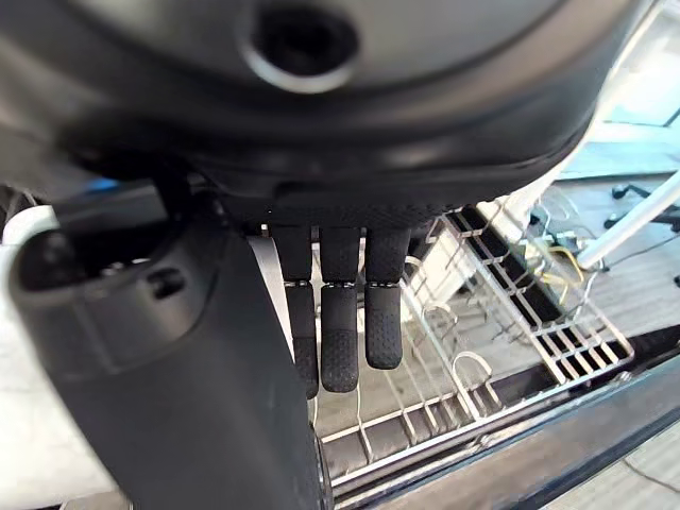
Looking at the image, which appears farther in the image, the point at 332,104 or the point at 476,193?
the point at 476,193

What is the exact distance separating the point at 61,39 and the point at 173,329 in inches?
1.52

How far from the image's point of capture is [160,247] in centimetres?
4.5

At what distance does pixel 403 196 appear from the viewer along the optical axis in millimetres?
67

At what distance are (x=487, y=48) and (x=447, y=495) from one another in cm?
22.3

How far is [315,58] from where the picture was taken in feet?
0.14

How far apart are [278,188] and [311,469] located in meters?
0.07

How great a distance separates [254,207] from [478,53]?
4.8 cm

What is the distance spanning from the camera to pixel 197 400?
51 mm

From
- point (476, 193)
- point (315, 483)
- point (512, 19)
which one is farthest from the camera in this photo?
point (315, 483)

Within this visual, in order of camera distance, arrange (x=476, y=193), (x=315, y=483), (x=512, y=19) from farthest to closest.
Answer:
(x=315, y=483)
(x=476, y=193)
(x=512, y=19)

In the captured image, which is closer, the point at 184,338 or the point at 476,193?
the point at 184,338

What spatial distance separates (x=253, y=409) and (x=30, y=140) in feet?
0.18

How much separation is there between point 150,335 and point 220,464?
0.099 ft

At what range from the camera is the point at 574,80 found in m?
0.05

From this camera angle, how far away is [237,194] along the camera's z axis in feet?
0.20

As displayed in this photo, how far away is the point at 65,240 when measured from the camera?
49 millimetres

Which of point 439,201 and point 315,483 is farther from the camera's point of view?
point 315,483

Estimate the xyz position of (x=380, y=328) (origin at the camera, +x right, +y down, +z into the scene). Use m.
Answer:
(0.020, 0.029, 0.151)

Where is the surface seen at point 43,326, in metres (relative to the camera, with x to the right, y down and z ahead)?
(-0.038, 0.008, 0.041)

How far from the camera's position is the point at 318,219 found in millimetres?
86

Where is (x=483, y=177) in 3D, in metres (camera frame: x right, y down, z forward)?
(0.029, -0.018, 0.064)

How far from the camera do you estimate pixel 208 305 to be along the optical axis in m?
0.05
